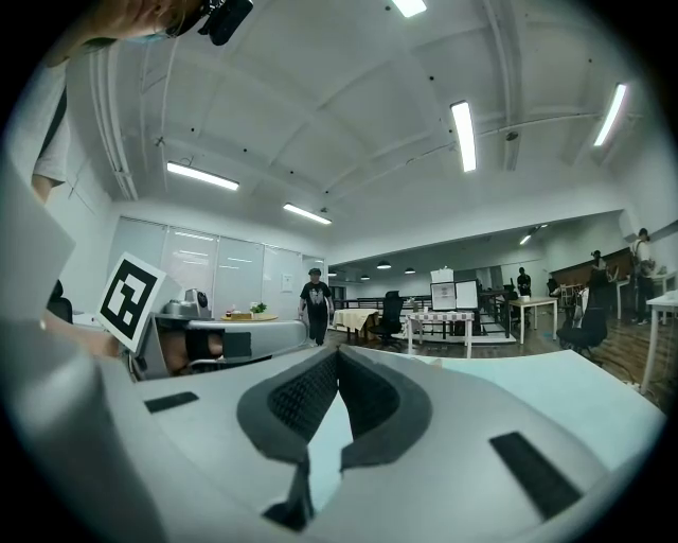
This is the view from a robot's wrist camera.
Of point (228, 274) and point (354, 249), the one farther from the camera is point (354, 249).
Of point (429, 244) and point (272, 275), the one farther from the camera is point (272, 275).
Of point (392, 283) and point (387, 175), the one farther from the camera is point (392, 283).
